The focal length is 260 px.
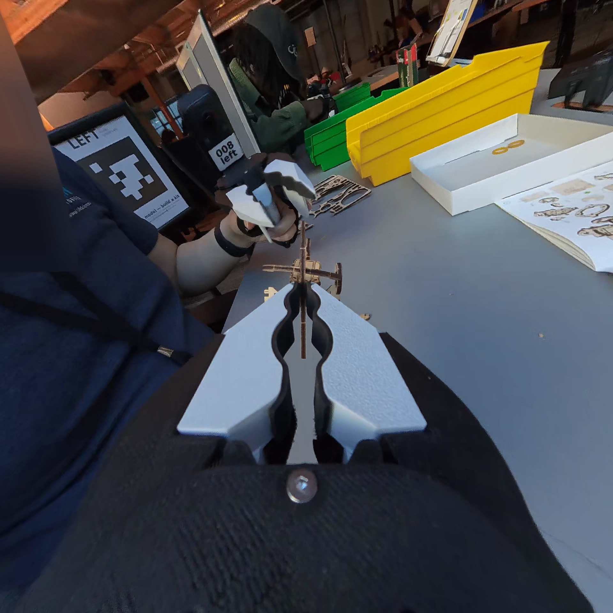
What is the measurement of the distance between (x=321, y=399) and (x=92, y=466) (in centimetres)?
27.4

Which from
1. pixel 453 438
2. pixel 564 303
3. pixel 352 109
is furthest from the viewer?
pixel 352 109

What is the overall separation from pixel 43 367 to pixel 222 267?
28.1 cm

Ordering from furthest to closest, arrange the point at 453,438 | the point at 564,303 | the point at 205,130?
the point at 205,130 → the point at 564,303 → the point at 453,438

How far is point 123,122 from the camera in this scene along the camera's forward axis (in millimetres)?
679

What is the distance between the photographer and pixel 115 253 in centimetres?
31.9

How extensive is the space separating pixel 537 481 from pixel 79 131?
38.53 inches

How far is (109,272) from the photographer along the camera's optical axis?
0.30 m

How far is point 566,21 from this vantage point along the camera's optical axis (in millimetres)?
1871

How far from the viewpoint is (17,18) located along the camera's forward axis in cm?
351.9

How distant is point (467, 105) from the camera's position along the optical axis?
418mm

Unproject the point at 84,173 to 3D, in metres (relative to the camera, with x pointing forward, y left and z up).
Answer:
(0.364, 0.314, 0.188)

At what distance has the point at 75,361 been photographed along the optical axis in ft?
0.75

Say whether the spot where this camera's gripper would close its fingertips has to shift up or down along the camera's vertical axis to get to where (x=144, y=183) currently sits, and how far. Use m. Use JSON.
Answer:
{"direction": "up", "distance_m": 0.341}

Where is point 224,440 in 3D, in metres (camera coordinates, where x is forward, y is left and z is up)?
(0.063, 0.020, -0.033)

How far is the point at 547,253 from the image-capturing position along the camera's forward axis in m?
0.23

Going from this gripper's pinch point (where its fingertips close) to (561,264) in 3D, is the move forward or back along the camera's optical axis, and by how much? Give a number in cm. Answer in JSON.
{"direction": "forward", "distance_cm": 6.8}

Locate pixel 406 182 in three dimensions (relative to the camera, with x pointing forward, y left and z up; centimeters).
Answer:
(46.7, -18.2, 22.4)

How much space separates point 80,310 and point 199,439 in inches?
10.93

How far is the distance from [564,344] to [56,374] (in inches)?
15.28

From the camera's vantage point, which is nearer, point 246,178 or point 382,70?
point 246,178

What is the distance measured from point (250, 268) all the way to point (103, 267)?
0.22 metres

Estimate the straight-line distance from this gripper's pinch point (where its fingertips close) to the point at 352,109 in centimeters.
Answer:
95.7

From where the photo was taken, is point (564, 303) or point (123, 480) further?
point (564, 303)

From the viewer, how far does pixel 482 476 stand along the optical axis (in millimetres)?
55

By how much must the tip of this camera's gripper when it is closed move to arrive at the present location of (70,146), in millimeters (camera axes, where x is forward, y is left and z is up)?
(466, 567, 373)

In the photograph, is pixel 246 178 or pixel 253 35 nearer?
pixel 246 178
